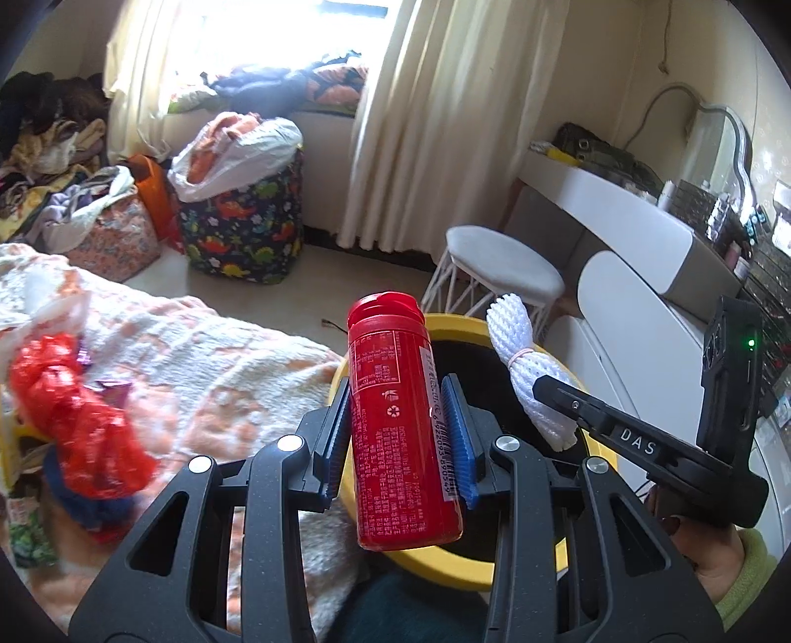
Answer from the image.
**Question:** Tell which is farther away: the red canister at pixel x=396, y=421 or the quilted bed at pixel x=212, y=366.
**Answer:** quilted bed

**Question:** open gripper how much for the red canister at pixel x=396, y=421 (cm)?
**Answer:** 2.9

